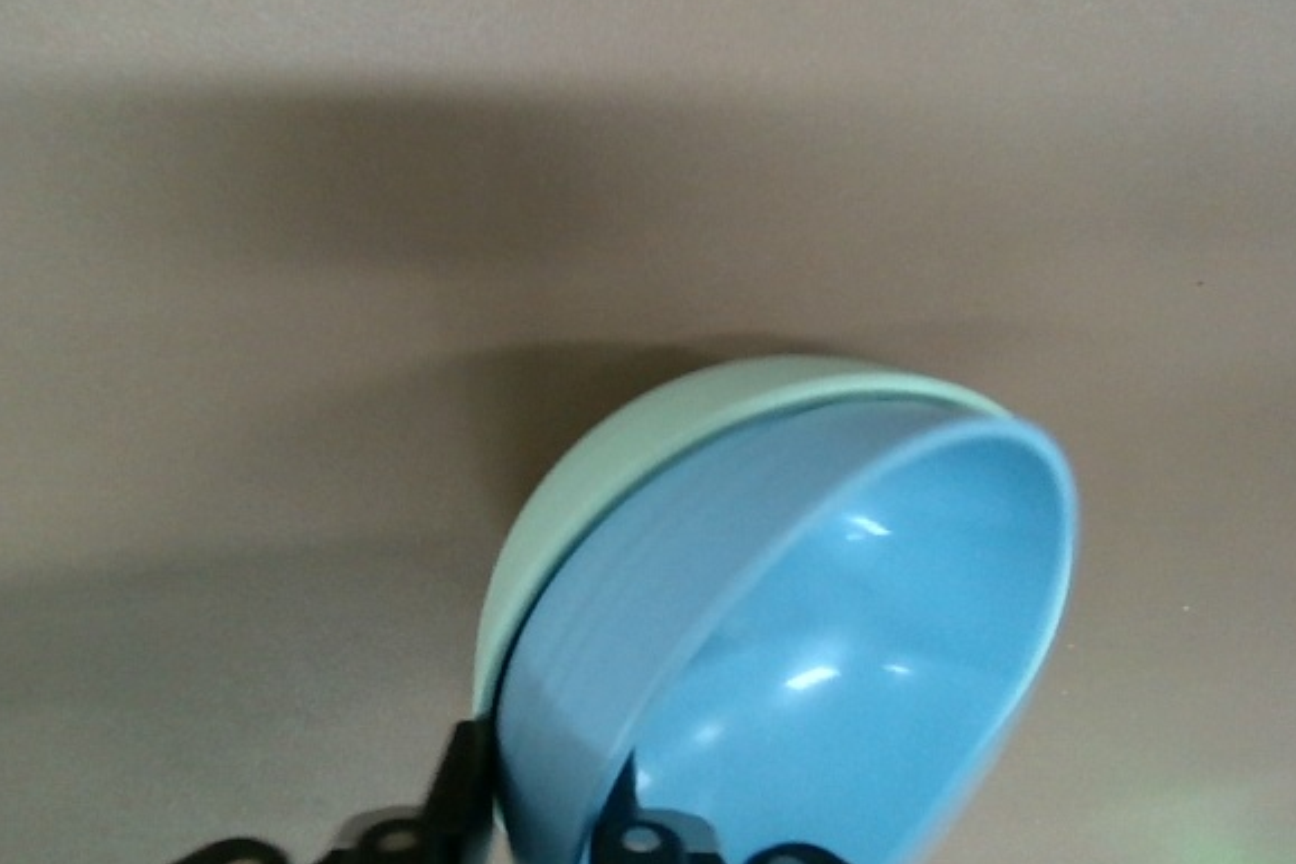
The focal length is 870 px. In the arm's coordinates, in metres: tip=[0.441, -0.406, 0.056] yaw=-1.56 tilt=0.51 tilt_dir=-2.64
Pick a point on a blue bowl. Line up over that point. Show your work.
Blue bowl: at (860, 661)
Spot straight below the gripper: (487, 564)
Gap right in the picture ~ 0.084 m
Gap up in the picture ~ -0.017 m
Picture right, in the arm's axes = (cos(yaw), sin(yaw)) = (cos(-1.56), sin(-1.56)) = (0.011, -1.000)
Picture up, in the arm's axes = (-sin(yaw), cos(yaw)) = (1.000, 0.011)
Move = gap right * picture right + gap up * picture up = 0.084 * (0.011, -1.000) + (-0.017) * (1.000, 0.011) = (-0.016, -0.084) m
Target = tip + move = (0.441, -0.406) + (-0.016, -0.084) = (0.425, -0.490) m
Distance to move = sqrt((-0.016)**2 + (-0.084)**2) = 0.086 m
Lined up before moving (within 0.02 m)? 0.086 >= 0.02, so no
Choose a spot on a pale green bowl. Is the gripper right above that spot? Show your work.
Pale green bowl: at (634, 464)
Spot straight below the gripper: (487, 564)
Gap right in the picture ~ 0.021 m
Gap up in the picture ~ 0.060 m
Picture right, in the arm's axes = (cos(yaw), sin(yaw)) = (cos(-1.56), sin(-1.56)) = (0.011, -1.000)
Picture up, in the arm's axes = (-sin(yaw), cos(yaw)) = (1.000, 0.011)
Move = gap right * picture right + gap up * picture up = 0.021 * (0.011, -1.000) + 0.060 * (1.000, 0.011) = (0.060, -0.020) m
Target = tip + move = (0.441, -0.406) + (0.060, -0.020) = (0.501, -0.426) m
Distance to move = sqrt(0.060**2 + (-0.020)**2) = 0.063 m
Lined up (within 0.02 m)? 0.063 >= 0.02, so no
